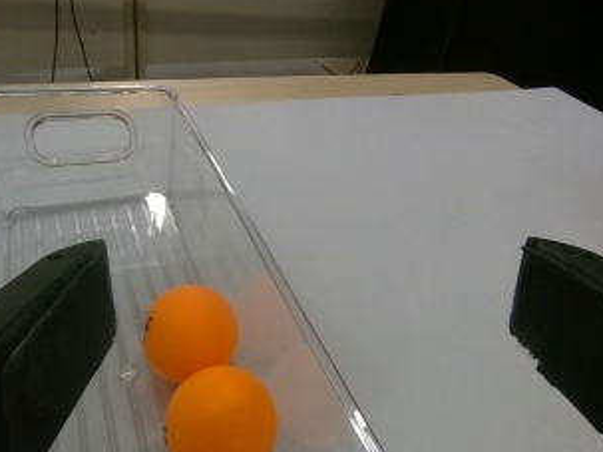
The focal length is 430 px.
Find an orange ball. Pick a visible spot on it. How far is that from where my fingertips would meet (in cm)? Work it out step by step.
Where the fingertips would meet: at (305, 257), depth ≈ 11.4 cm
Orange ball: at (219, 411), depth ≈ 14.0 cm
Forward = object depth - fingertip depth = 14.0 - 11.4 = 2.6 cm
Right of the fingertips ≈ -2.6 cm
Down from the fingertips ≈ 5.2 cm
Total distance = √(forward² + right² + down²) = √(2.6² + (-2.6)² + 5.2²) = 6.4 cm
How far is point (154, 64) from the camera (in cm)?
146.7
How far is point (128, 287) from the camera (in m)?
0.223
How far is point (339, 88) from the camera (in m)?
0.518
